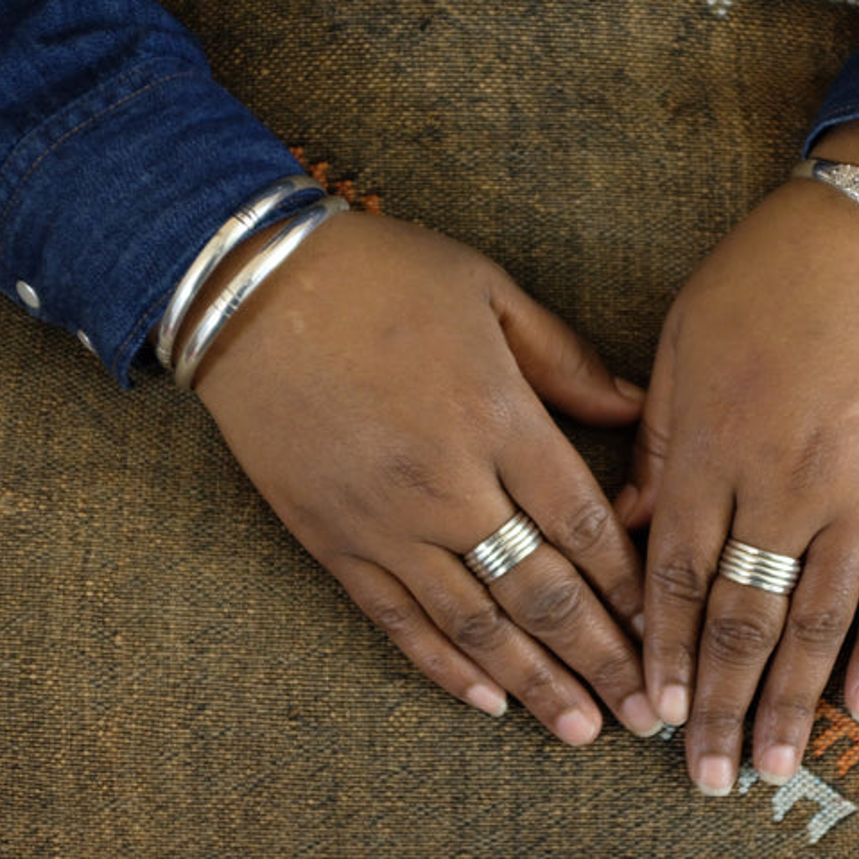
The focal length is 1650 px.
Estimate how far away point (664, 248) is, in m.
0.499
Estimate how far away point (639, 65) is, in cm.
51.0
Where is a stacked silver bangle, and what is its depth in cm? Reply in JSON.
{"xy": [244, 275], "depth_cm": 45.3}
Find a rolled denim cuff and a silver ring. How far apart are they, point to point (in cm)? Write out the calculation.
Rolled denim cuff: pixel (122, 201), depth ≈ 45.8 cm
Silver ring: pixel (504, 549), depth ≈ 45.2 cm
Gap across the image ≈ 14.3 cm
Depth gap = 45.8 - 45.2 = 0.6 cm
Distance = √(gap across the image² + depth gap²) = √(14.3² + 0.6²) = 14.3 cm
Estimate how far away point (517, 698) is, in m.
0.460
